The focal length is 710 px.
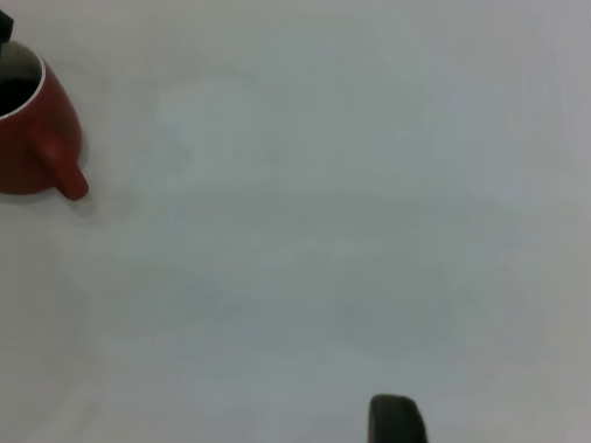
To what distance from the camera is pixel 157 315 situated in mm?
502

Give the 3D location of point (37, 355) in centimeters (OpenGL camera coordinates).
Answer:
(-17.7, -9.3, -48.3)

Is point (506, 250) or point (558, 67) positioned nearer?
point (506, 250)

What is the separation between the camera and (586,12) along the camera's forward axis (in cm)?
67.1

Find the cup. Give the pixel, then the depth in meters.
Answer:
[6,138], 0.466 meters

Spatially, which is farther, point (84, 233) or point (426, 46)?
point (426, 46)

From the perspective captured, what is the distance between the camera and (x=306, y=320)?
1.652ft

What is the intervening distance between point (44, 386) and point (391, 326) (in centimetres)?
24.2

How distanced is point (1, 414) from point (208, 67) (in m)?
0.329

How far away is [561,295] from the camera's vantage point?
20.53 inches

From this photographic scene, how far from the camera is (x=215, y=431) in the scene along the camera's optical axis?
461mm

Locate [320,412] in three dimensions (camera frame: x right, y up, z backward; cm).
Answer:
(1.7, -12.7, -47.0)

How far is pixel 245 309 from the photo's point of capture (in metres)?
0.507

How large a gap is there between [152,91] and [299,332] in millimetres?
251

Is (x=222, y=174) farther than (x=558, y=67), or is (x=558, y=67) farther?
(x=558, y=67)

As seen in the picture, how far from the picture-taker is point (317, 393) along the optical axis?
1.564 ft

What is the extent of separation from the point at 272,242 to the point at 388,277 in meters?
0.090

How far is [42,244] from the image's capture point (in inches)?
20.79
